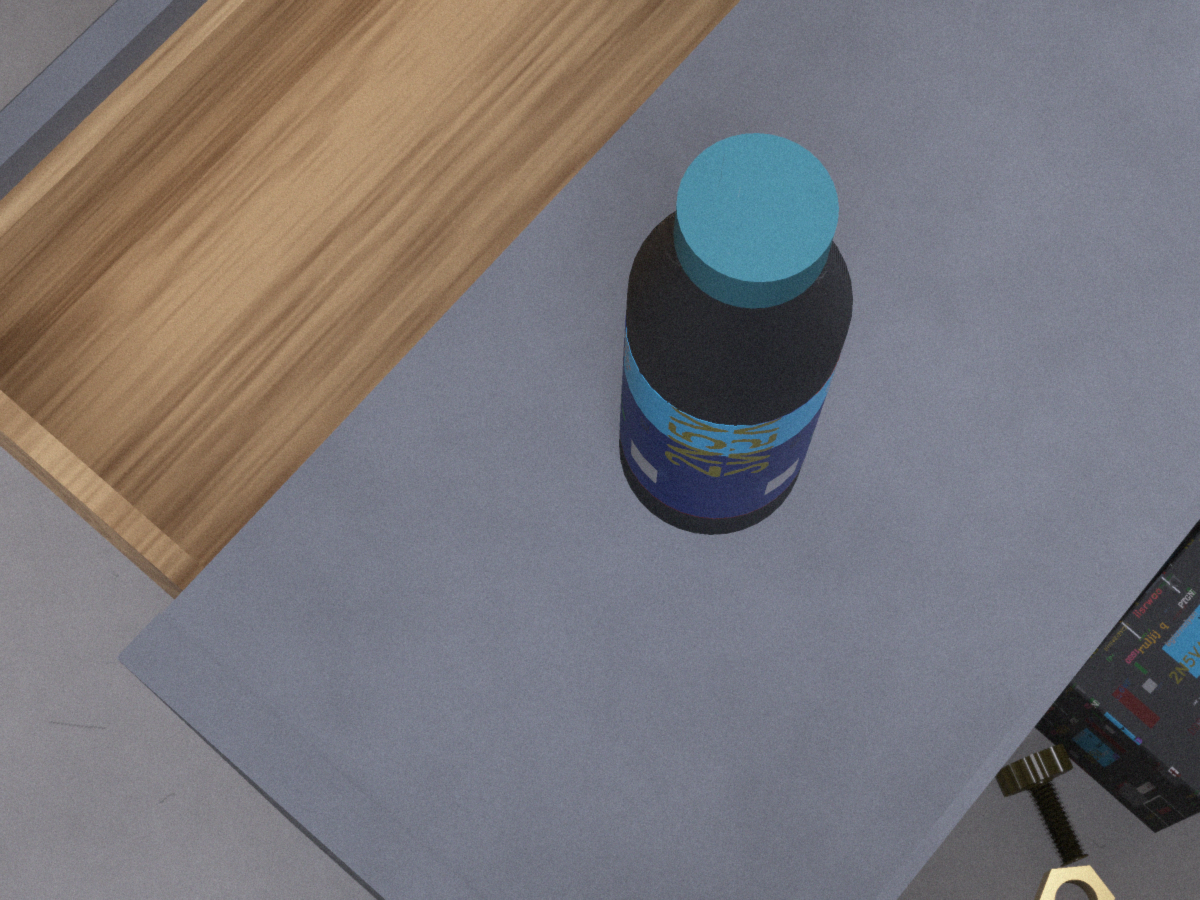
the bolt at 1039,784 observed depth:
78.1 cm.
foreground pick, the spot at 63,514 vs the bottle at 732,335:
The bottle at 732,335.
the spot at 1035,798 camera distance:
78.3 cm.
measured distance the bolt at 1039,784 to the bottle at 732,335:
43.8 cm.
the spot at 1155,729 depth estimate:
73.2 cm.
